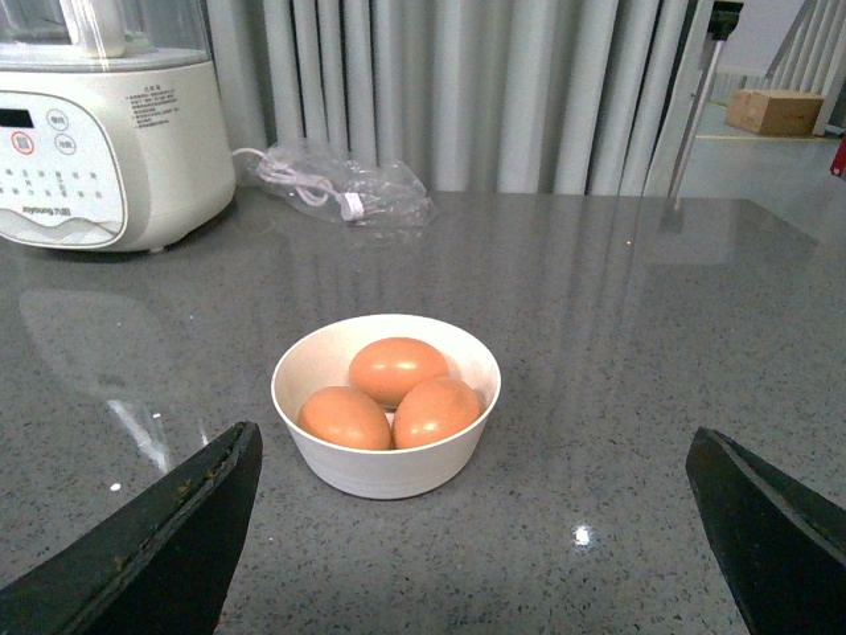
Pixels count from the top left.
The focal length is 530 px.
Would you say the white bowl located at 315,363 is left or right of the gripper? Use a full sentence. The white bowl located at 315,363 is positioned to the gripper's left.
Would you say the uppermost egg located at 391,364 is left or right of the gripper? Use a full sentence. The uppermost egg located at 391,364 is positioned to the gripper's left.
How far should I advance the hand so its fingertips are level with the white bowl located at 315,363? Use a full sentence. Along the gripper's pointing direction, the white bowl located at 315,363 lies ahead of the fingertips by 17.3 cm.
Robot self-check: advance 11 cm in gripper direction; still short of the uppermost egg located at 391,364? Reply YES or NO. YES.
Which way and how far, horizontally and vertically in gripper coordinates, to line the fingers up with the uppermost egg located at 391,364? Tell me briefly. It's 2.6 cm left and 9.8 cm down.
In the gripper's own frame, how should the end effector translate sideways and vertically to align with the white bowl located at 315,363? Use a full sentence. It's 7.1 cm left and 10.0 cm down in the gripper's frame.
